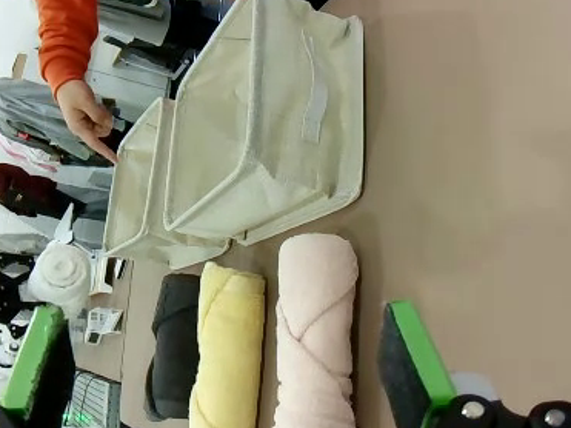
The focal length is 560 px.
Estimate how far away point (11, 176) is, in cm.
501.7
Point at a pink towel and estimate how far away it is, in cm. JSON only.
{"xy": [314, 364], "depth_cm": 45.5}
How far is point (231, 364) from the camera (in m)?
0.615
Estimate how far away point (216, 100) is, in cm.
80.2
